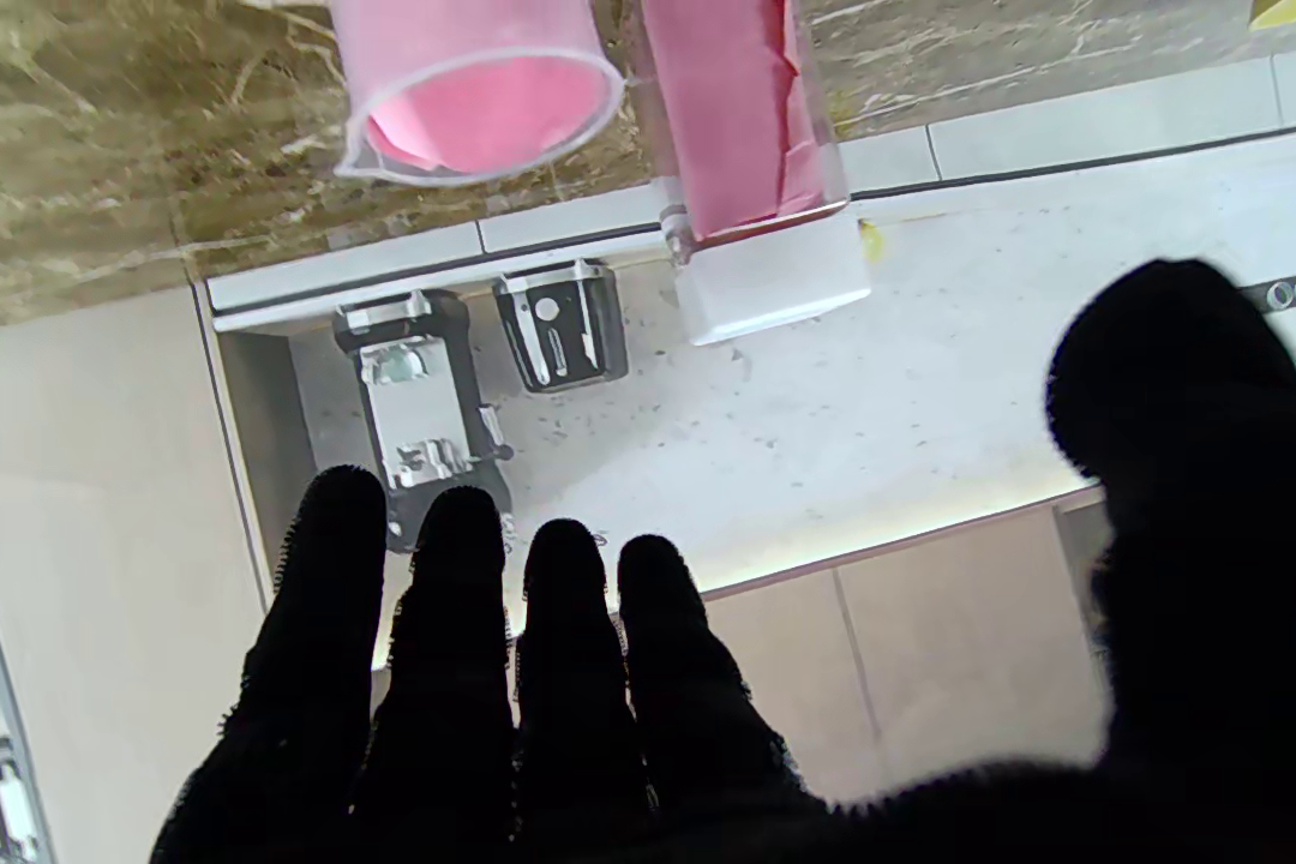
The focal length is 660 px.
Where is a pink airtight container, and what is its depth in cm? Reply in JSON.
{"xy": [532, 85], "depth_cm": 15.4}
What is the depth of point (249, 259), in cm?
46.8
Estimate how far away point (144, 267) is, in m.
0.434
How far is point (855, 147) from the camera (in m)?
0.648
